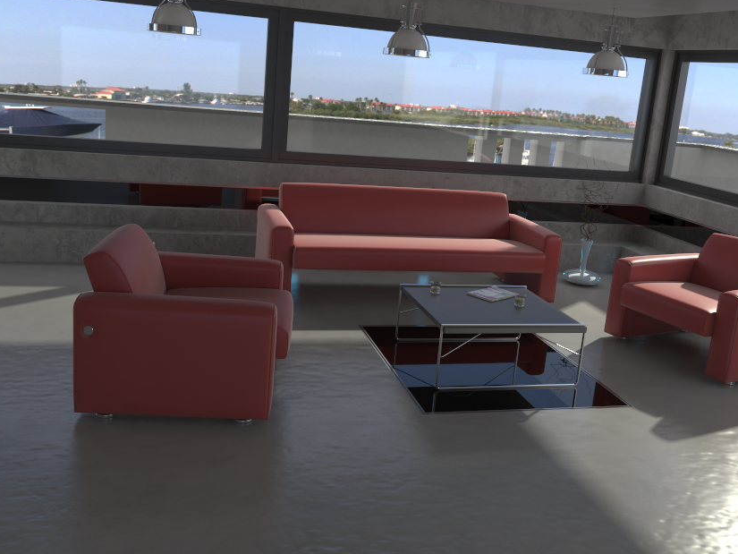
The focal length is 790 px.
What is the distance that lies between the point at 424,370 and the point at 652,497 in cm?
184

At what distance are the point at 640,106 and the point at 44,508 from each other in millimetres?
7551

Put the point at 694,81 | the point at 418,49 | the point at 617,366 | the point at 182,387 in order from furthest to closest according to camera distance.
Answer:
the point at 694,81
the point at 418,49
the point at 617,366
the point at 182,387

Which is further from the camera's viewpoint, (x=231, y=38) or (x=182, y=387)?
(x=231, y=38)

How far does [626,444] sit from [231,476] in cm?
223

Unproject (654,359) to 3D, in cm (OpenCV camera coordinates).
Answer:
(217, 62, 598)

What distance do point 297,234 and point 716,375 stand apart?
352 centimetres

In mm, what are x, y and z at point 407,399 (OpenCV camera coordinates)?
(236, 749, 4875)

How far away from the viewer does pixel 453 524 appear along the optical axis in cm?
357

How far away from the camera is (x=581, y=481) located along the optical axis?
4041mm

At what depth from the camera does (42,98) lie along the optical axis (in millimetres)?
7321

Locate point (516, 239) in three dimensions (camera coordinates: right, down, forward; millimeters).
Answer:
(1411, -359, 7537)

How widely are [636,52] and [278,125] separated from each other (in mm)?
4026

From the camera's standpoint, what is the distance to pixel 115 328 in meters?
4.14

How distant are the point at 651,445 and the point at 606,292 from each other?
3534 millimetres

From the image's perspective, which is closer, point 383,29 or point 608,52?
point 608,52

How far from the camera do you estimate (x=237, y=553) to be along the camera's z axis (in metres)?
3.24

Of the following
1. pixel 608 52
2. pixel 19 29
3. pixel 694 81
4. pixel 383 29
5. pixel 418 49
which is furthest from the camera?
pixel 694 81

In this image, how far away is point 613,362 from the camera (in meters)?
5.83

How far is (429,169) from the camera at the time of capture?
8337 mm

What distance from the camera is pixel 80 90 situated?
738cm

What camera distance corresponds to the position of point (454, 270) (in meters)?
6.76

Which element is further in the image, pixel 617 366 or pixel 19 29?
pixel 19 29
